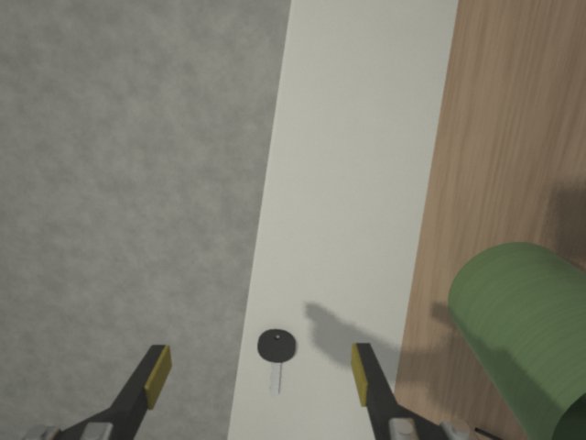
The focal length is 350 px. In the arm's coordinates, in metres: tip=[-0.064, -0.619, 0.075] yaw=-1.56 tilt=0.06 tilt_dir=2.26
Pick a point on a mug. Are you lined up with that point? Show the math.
Mug: at (527, 334)
Spot straight below the gripper: (280, 244)
Gap right in the picture: about 0.119 m
Gap up in the picture: about -0.012 m
Picture right, in the arm's axes = (cos(yaw), sin(yaw)) = (cos(-1.56), sin(-1.56)) = (0.011, -1.000)
Picture up, in the arm's axes = (-sin(yaw), cos(yaw)) = (1.000, 0.011)
Move = gap right * picture right + gap up * picture up = 0.119 * (0.011, -1.000) + (-0.012) * (1.000, 0.011) = (-0.011, -0.119) m
Target = tip + move = (-0.064, -0.619) + (-0.011, -0.119) = (-0.075, -0.738) m
Length of the move = sqrt((-0.011)^2 + (-0.119)^2) = 0.120 m
Lined up (within 0.02 m)? 0.120 >= 0.02, so no
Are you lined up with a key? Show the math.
Key: at (276, 353)
Spot straight below the gripper: (280, 244)
Gap right in the picture: about -0.003 m
Gap up in the picture: about -0.084 m
Picture right, in the arm's axes = (cos(yaw), sin(yaw)) = (cos(-1.56), sin(-1.56)) = (0.011, -1.000)
Picture up, in the arm's axes = (-sin(yaw), cos(yaw)) = (1.000, 0.011)
Move = gap right * picture right + gap up * picture up = -0.003 * (0.011, -1.000) + (-0.084) * (1.000, 0.011) = (-0.084, 0.002) m
Target = tip + move = (-0.064, -0.619) + (-0.084, 0.002) = (-0.148, -0.617) m
Length of the move = sqrt((-0.084)^2 + 0.002^2) = 0.084 m
Lined up (within 0.02 m)? 0.084 >= 0.02, so no
